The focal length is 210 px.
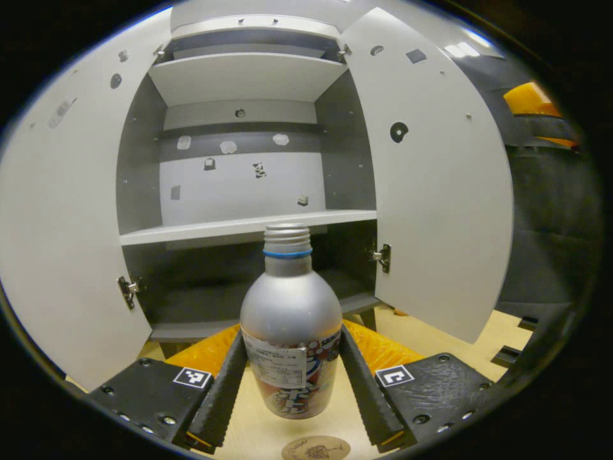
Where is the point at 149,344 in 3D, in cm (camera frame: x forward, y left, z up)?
(31.3, 38.7, -32.2)

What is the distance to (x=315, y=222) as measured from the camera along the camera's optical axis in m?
0.314

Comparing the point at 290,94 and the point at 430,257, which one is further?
the point at 290,94

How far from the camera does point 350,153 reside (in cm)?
44.6

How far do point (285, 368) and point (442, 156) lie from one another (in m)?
0.302

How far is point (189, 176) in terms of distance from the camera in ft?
1.560

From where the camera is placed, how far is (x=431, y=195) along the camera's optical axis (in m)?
0.242

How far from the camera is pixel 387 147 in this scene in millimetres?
308

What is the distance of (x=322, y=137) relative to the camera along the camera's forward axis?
0.564 metres

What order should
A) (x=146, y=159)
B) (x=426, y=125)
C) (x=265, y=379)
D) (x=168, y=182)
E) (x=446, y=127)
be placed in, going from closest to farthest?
1. (x=265, y=379)
2. (x=446, y=127)
3. (x=426, y=125)
4. (x=146, y=159)
5. (x=168, y=182)

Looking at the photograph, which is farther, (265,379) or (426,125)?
(426,125)

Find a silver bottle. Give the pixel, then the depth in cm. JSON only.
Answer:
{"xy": [291, 319], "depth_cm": 9.0}

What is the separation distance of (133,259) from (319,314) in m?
0.326

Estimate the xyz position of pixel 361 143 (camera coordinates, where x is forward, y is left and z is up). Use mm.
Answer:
(394, -120, 211)

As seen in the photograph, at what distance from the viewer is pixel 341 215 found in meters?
0.331

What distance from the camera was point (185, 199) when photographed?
0.479 m

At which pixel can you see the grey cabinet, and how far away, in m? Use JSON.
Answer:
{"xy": [245, 223], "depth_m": 0.278}

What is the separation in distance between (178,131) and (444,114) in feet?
2.057

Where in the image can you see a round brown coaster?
[316,448]

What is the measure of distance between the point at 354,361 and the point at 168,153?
63.4 centimetres
